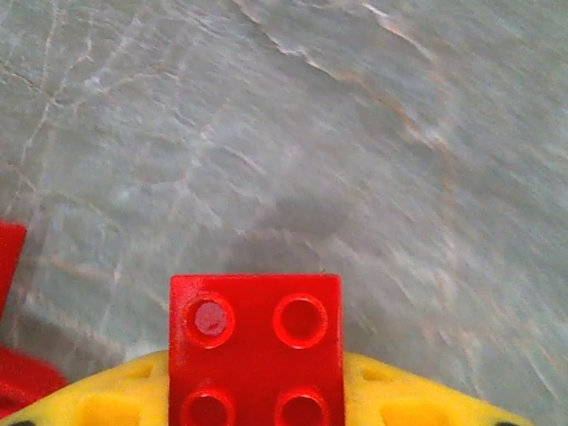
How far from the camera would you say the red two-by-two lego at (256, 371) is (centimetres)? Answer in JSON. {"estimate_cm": 7.5}
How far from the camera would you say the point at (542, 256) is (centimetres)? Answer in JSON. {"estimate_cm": 11.4}
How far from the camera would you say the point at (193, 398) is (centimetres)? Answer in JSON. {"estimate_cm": 7.2}
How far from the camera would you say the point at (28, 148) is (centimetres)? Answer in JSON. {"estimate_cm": 12.0}
